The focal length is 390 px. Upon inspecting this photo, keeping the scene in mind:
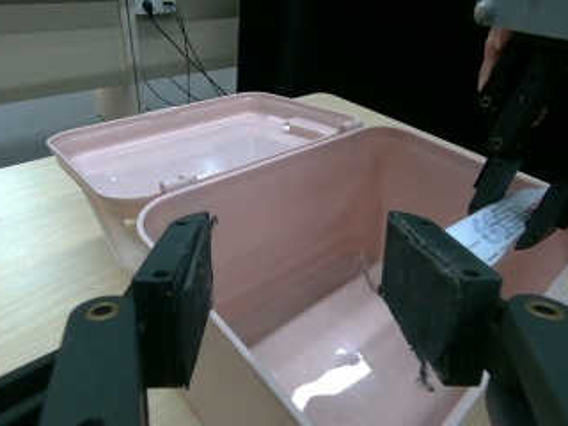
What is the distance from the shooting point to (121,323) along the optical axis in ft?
0.20

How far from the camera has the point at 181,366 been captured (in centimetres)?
7.3

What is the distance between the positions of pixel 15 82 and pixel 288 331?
1.49m

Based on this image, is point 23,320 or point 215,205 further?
point 23,320

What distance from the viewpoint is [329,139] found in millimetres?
271

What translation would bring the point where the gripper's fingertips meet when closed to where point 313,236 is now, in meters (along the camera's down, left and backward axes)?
(0.012, -0.019, -0.201)

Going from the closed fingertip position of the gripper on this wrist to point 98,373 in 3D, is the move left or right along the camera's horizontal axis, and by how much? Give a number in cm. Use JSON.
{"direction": "left", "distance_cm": 3.1}

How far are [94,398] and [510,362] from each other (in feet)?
0.21

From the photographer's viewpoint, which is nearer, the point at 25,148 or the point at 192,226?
the point at 192,226

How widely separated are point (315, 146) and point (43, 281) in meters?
0.24

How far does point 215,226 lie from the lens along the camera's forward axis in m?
0.23

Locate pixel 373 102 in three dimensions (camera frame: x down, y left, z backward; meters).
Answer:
(-0.373, -0.300, -1.306)

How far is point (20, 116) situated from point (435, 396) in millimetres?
2309

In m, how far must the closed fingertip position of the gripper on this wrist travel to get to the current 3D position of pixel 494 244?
0.12

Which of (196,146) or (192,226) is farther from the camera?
(196,146)

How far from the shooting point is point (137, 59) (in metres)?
1.52

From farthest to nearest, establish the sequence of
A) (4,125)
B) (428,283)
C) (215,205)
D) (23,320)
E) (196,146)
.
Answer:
(4,125) → (196,146) → (23,320) → (215,205) → (428,283)

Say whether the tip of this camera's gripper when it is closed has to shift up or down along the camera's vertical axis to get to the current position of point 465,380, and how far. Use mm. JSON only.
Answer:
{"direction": "down", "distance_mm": 25}

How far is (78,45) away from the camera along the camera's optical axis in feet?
4.50

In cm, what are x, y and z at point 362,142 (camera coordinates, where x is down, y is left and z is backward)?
(-5.4, -6.0, -29.8)

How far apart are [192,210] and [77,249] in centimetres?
19.0

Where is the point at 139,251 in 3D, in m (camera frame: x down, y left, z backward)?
(0.025, 0.093, -0.243)

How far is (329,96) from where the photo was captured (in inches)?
28.91

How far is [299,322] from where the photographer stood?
0.982 feet

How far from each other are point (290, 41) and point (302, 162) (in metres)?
1.24

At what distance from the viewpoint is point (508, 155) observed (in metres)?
0.21

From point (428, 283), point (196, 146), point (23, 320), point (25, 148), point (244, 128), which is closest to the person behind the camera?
point (428, 283)
